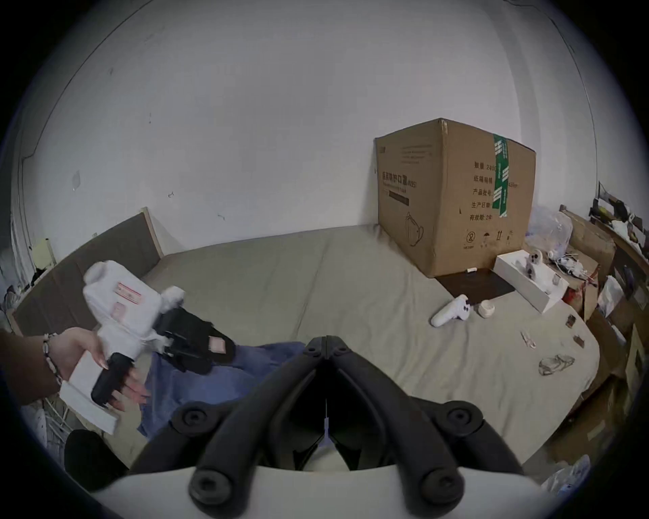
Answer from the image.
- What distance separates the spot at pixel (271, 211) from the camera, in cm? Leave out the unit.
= 105.6
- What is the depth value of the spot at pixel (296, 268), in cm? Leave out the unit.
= 72.7
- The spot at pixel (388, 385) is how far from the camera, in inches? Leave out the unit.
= 2.4
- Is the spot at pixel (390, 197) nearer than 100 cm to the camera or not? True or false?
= True
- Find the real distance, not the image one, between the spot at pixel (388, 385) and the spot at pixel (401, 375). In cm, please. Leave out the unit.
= 33.1
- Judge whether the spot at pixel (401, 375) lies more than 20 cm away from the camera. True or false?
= True
